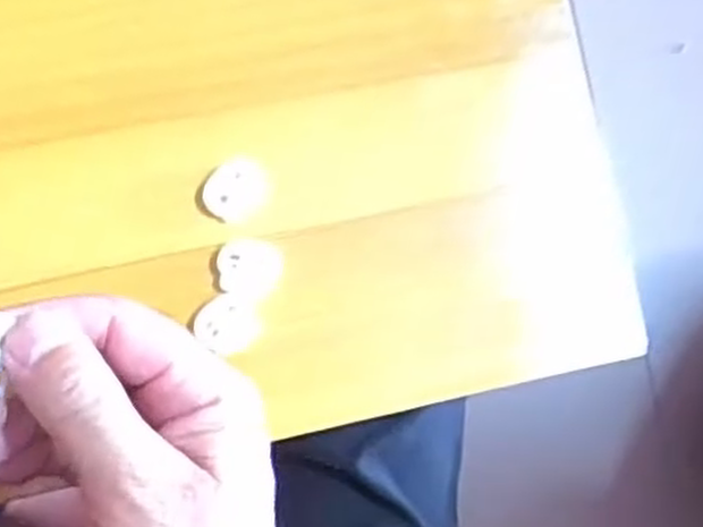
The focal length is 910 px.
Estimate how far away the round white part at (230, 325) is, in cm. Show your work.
Opposite edges: (253, 303), (208, 348)
True span ≈ 2.4 cm
Apparent span = √((253 − 208)² + (348 − 303)²) = 64 px
Distance = focal length × true span ÷ apparent span = 910 × 2.4 ÷ 64 = 34.1 cm
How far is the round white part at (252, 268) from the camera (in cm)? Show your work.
Opposite edges: (213, 268), (282, 268)
True span ≈ 2.6 cm
Apparent span = 282 − 213 = 69 px
Distance = focal length × true span ÷ apparent span = 910 × 2.6 ÷ 69 = 34.3 cm
